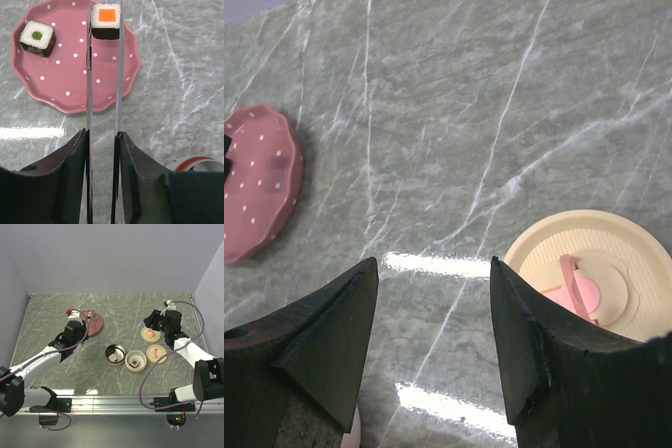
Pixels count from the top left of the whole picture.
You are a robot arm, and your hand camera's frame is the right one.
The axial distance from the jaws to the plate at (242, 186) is 0.23 metres.
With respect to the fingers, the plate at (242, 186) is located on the left.
